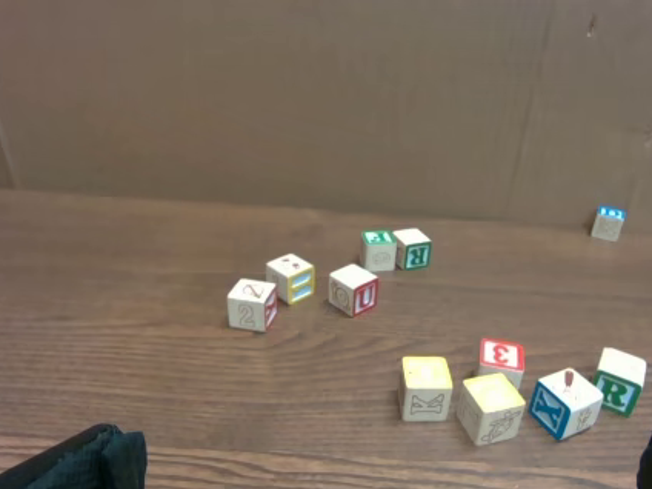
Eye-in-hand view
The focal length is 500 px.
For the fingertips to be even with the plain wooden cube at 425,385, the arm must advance 7 inches.
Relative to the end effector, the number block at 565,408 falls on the right.
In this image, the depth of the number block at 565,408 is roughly 12 inches.
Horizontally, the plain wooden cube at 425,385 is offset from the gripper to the right.
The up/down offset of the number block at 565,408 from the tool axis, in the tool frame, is 5 inches down.
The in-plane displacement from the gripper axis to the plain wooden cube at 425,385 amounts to 1 inch right and 5 inches down.
